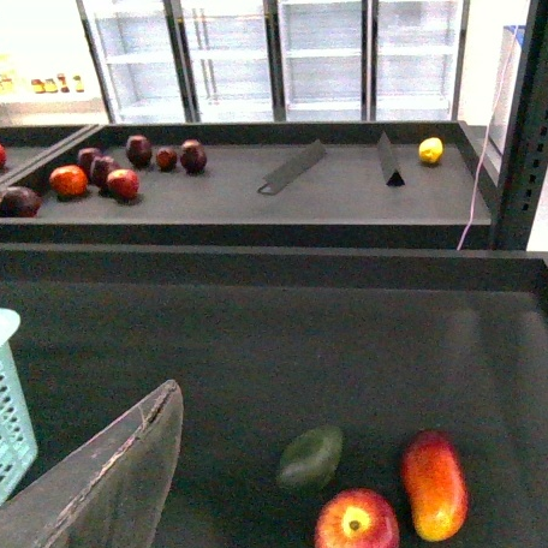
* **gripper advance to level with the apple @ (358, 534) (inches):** 7.2
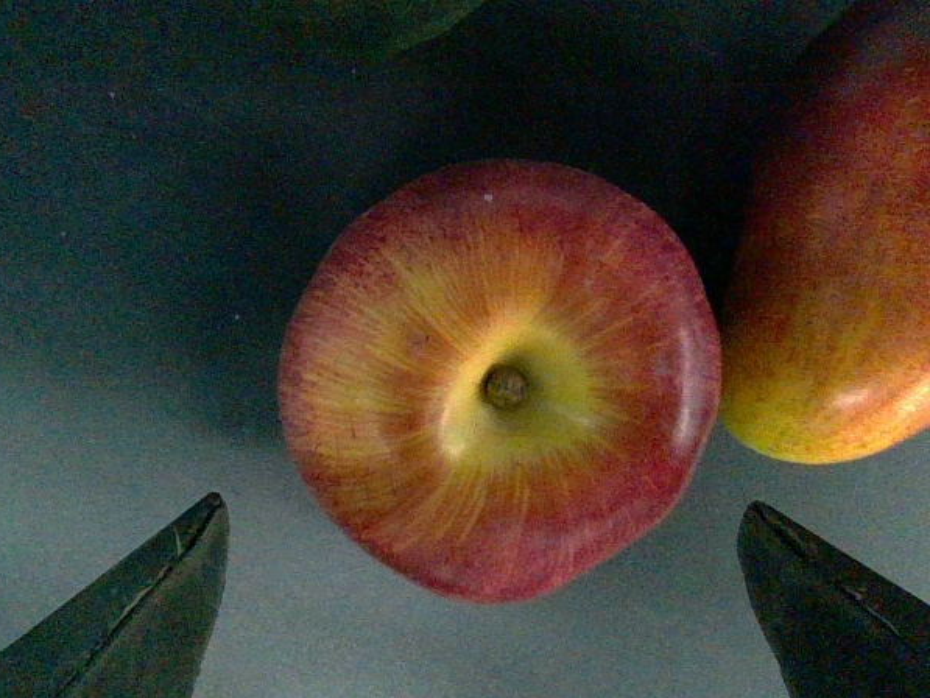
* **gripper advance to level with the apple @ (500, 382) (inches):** 0.3
